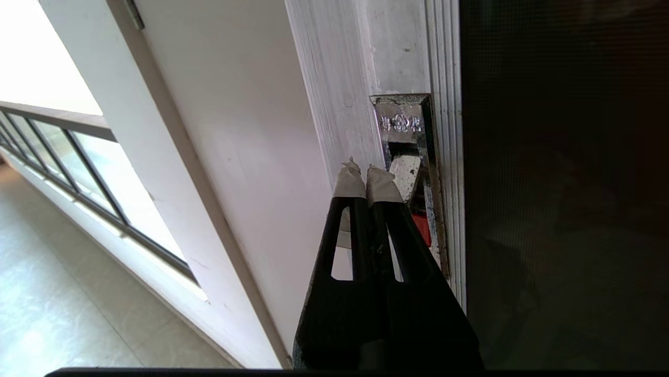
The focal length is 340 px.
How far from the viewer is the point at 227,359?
170.6 cm

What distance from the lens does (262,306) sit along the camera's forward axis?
1008mm

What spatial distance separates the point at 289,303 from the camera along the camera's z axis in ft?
2.922

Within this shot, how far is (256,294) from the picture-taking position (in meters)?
0.981

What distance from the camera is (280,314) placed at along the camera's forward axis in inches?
38.25
